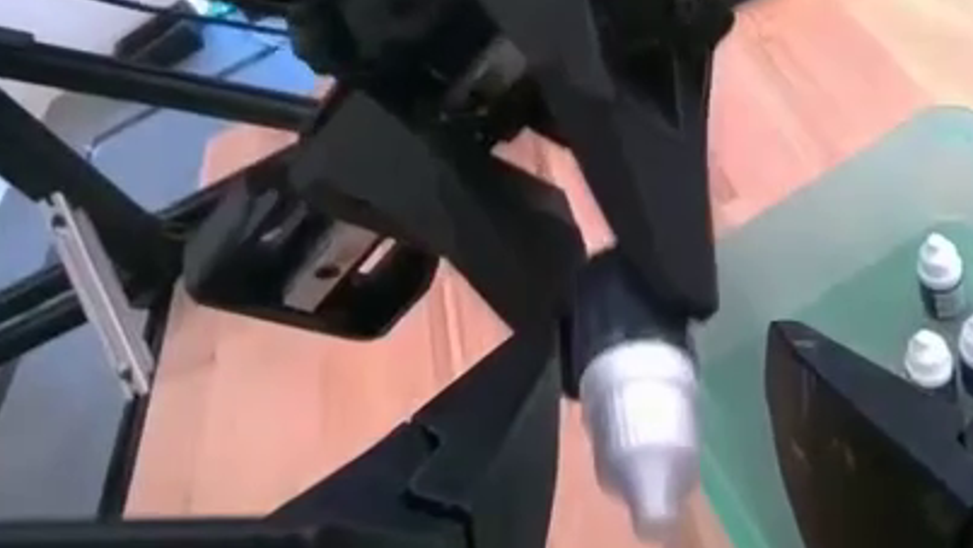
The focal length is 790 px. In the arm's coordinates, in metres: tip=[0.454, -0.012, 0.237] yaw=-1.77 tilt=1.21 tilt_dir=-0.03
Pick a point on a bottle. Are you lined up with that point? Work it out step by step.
Bottle: at (940, 266)
Going straight down, the gripper lands at: (675, 356)
Error right in the image ≈ 0.059 m
Error up in the image ≈ 0.163 m
Image right, in the arm's axes = (cos(yaw), sin(yaw)) = (cos(-1.77), sin(-1.77)) = (-0.198, -0.980)
Image up, in the arm's axes = (-sin(yaw), cos(yaw)) = (0.980, -0.198)
Move = error right × image right + error up × image up = 0.059 × (-0.198, -0.980) + 0.163 × (0.980, -0.198) = (0.148, -0.090) m
Target = tip + move = (0.454, -0.012) + (0.148, -0.090) = (0.602, -0.102) m
Length of the move = √(0.148² + (-0.090)²) = 0.173 m
Lined up (within 0.02 m)? 0.173 ≥ 0.02, so no
